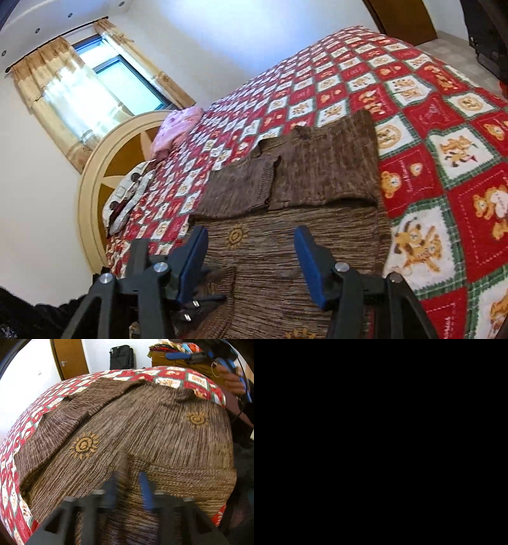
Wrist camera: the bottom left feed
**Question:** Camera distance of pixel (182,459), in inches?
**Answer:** 4.9 in.

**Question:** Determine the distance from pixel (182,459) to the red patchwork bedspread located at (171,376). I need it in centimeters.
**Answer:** Somewhere around 29.6 cm.

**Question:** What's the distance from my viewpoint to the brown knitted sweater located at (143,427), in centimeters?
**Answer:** It's about 16.3 cm away.

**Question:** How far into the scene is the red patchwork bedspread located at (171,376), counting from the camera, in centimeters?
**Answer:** Close to 24.3 cm.

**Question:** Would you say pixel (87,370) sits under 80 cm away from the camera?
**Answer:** No.

